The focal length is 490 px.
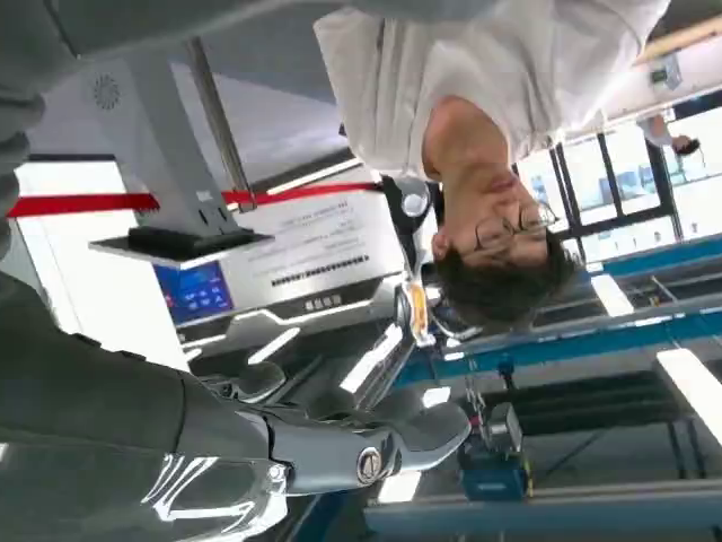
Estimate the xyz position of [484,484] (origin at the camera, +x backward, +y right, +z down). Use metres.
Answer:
(-2.128, 0.534, 0.930)

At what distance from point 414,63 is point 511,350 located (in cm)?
414.9

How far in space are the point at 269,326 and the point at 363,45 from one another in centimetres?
687.3

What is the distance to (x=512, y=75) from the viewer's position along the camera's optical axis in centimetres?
78.7

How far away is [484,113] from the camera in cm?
79.5

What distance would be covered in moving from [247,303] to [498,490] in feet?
20.12

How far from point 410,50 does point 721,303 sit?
438.0cm

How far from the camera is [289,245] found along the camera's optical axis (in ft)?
24.76

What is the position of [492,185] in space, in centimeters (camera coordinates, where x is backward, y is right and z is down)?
(-73.1, 19.3, -12.6)

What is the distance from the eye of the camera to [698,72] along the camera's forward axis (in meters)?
2.51

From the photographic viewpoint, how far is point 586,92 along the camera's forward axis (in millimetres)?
761

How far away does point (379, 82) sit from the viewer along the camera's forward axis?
0.84 m

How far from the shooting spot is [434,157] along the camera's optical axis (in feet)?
2.67

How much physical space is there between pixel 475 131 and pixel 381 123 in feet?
0.54

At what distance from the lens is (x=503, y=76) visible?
0.79 meters

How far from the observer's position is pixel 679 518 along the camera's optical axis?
6.856 ft

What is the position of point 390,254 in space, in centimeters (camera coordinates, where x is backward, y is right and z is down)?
(-740.2, 43.9, -24.6)

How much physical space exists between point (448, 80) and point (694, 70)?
239.7 cm
